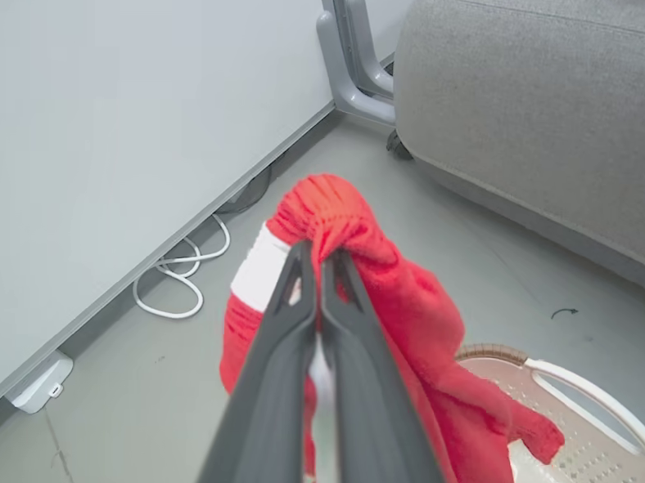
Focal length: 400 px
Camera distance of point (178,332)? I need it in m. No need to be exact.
0.64 m
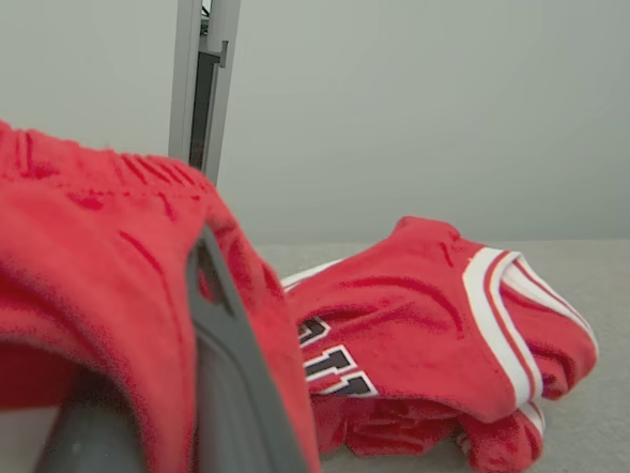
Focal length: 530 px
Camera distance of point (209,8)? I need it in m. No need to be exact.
0.62 m
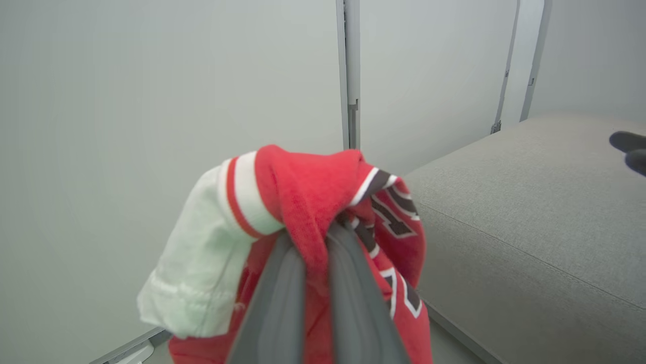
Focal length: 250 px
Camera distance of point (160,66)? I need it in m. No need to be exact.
0.45 m
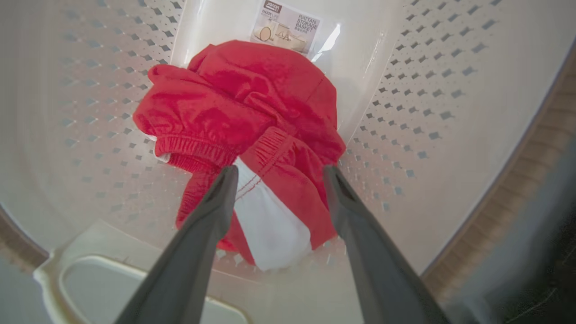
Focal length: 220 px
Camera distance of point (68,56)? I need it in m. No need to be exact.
0.13 m
